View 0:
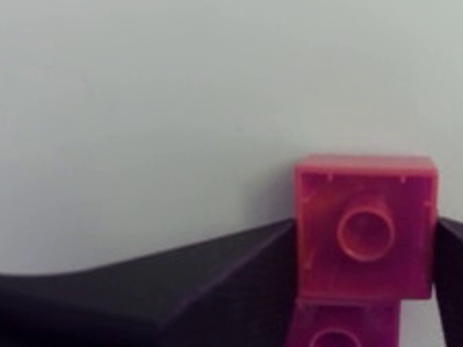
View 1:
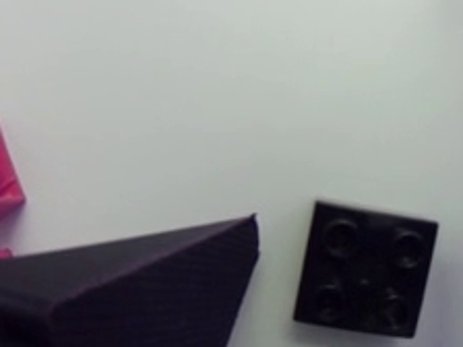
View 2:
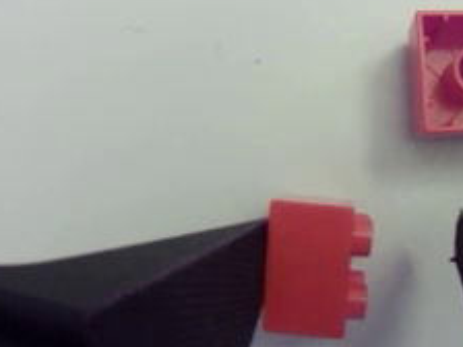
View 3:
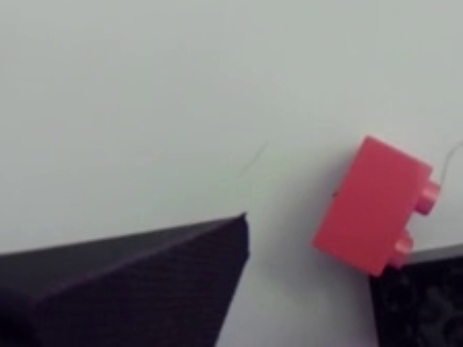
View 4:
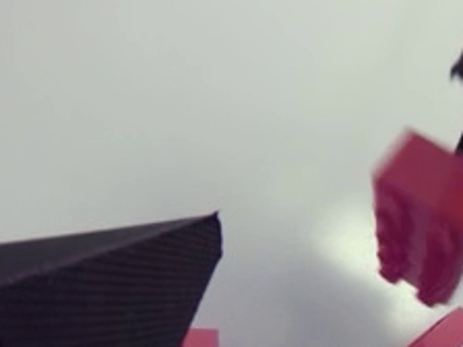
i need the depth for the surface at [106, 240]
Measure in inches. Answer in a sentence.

The surface at [106, 240] lies at roughly 3.2 in from the camera.

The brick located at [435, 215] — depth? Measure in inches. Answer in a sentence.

Seen from the camera, the brick located at [435, 215] lies at a depth of 4.2 in.

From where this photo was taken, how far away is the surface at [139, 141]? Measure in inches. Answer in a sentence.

The picture puts the surface at [139, 141] at a depth of 13.7 in.

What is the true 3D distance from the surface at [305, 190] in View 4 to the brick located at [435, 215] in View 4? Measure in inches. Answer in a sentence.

Taking depth into account, the surface at [305, 190] in View 4 and the brick located at [435, 215] in View 4 are 9.0 in apart.

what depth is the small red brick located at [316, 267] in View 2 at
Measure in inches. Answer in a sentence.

Along the camera's viewing axis, the small red brick located at [316, 267] in View 2 is 4.6 in out.

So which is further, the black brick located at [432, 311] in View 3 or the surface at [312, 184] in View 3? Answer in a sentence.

Comparing how far the black brick located at [432, 311] in View 3 and the surface at [312, 184] in View 3 are from the camera, the farther is the surface at [312, 184] in View 3.

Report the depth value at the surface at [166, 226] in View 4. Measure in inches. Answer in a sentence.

The picture puts the surface at [166, 226] in View 4 at a depth of 3.8 in.

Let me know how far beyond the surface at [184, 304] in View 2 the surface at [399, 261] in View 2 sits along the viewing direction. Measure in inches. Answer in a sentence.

Measured from the camera, the surface at [399, 261] in View 2 sits behind the surface at [184, 304] in View 2 by 1.8 in.

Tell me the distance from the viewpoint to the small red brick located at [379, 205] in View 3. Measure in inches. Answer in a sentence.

The distance from the camera to the small red brick located at [379, 205] in View 3 comes out to 4.4 in.

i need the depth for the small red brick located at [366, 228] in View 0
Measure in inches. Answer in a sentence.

The depth of the small red brick located at [366, 228] in View 0 is 3.9 in.

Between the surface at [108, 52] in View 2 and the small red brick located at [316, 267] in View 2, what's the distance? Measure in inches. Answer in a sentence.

The actual distance between the surface at [108, 52] in View 2 and the small red brick located at [316, 267] in View 2 is close to 3.8 in.

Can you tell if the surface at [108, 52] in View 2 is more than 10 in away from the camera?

no

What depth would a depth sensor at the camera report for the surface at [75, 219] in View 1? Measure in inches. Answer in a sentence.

The surface at [75, 219] in View 1 is at a depth of 5.6 in.

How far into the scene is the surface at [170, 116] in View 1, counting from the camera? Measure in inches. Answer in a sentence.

The distance from the camera to the surface at [170, 116] in View 1 comes out to 5.4 in.

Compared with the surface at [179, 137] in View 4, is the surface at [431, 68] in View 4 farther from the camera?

yes

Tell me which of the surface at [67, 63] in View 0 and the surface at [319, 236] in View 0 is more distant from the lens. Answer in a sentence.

Comparing the surface at [67, 63] in View 0 with the surface at [319, 236] in View 0, the object at greater depth is the surface at [67, 63] in View 0.

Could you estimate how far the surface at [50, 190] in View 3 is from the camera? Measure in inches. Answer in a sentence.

By my estimate, the surface at [50, 190] in View 3 is 7.0 in from the camera.

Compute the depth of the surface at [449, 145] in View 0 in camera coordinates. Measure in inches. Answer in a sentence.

Seen from the camera, the surface at [449, 145] in View 0 lies at a depth of 4.4 in.

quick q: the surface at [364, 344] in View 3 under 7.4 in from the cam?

yes

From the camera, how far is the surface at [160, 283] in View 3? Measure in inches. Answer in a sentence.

In camera coordinates, the surface at [160, 283] in View 3 has a depth of 3.4 in.

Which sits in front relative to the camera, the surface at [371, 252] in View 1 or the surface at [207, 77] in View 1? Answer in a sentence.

For the surface at [371, 252] in View 1 versus the surface at [207, 77] in View 1, closer to the camera is the surface at [371, 252] in View 1.

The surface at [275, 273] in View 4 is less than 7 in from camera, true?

no

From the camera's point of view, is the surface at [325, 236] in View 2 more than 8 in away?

no

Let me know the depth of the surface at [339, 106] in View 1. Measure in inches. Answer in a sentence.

The camera sees the surface at [339, 106] in View 1 at a depth of 5.1 in.

